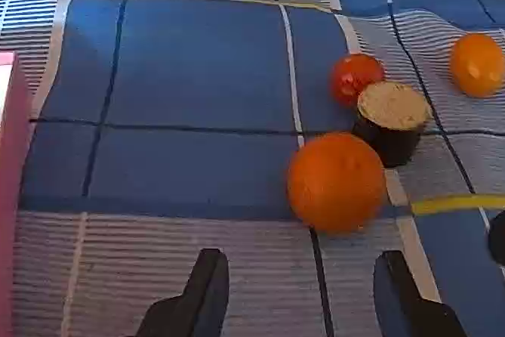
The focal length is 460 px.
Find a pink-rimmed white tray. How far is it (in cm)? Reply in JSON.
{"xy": [0, 158], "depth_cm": 14.3}
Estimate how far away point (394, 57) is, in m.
0.271
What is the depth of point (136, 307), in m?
0.147
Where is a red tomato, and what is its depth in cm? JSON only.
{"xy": [355, 76], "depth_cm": 22.3}
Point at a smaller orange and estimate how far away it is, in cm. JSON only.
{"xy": [478, 64], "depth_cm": 24.5}
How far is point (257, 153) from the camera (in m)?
0.205
